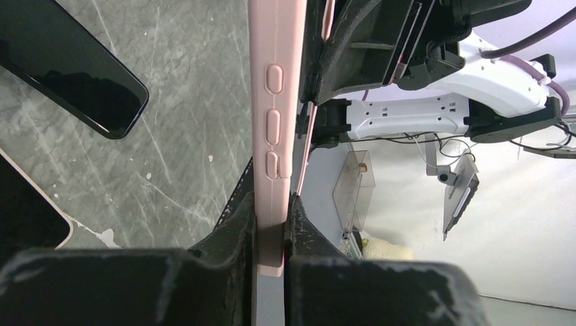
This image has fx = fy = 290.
how far ahead of the gripper tips is the phone near (x=53, y=53) along its axis
Options: 55.6 cm | 29.8 cm | 8.5 cm | 15.9 cm
Answer:
15.9 cm
Does the phone near (x=53, y=53) lie left or right of the jaws?
Options: right | left
Answer:
left
How much lateral travel brings the tool tip in line with the adjacent beige-rimmed handset near (x=276, y=16), in centimetres?
Answer:
Right 0.4 cm
